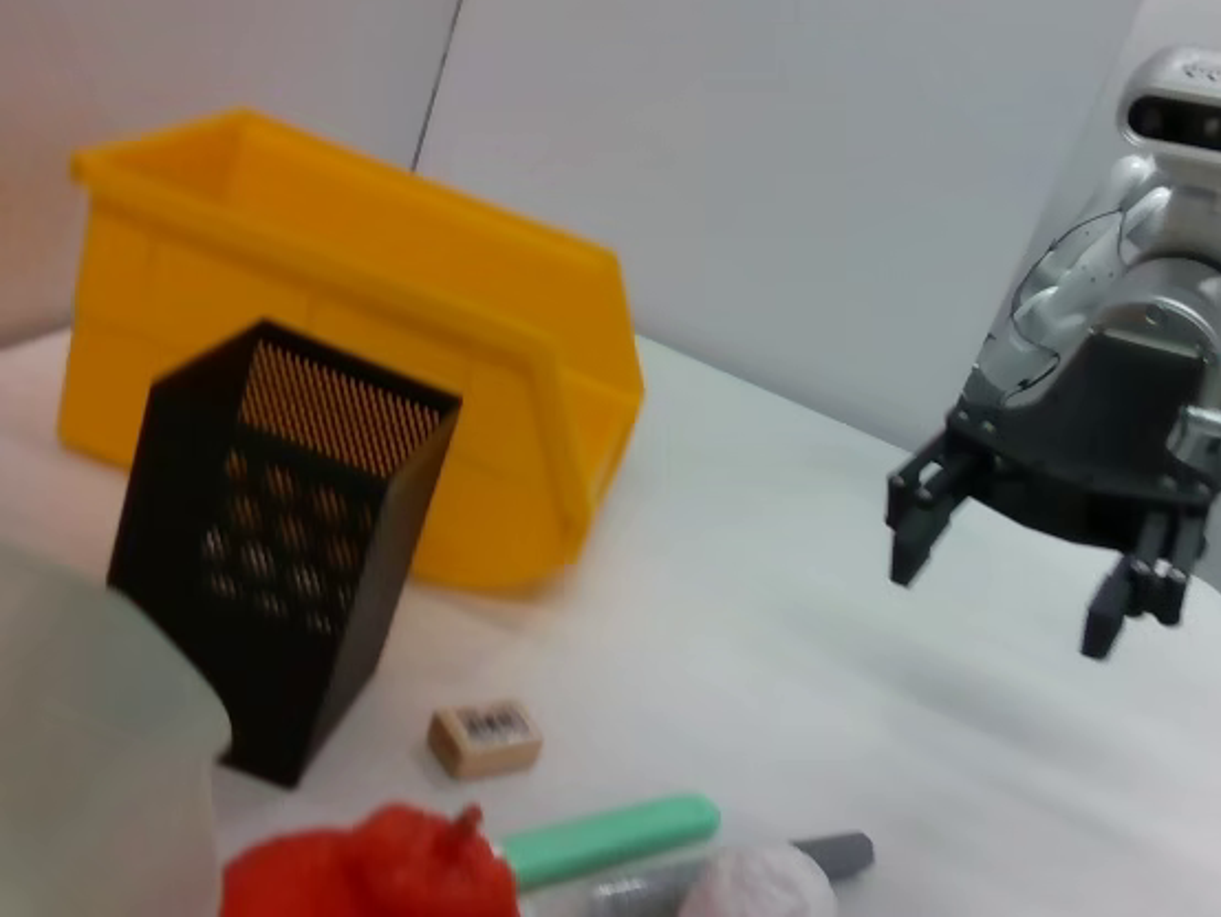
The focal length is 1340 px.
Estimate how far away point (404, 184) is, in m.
0.601
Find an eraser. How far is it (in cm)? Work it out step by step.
Position in the image: (483, 737)
Endpoints: (428, 746), (538, 734)
Span in the image = √((538 - 428)² + (746 - 734)²) = 111 px
Real span ≈ 3.6 cm
Depth = focal length × real span / span in the image = 1340 × 3.6 / 111 = 43.5 cm
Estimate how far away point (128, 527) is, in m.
0.387
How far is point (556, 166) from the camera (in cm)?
89.0
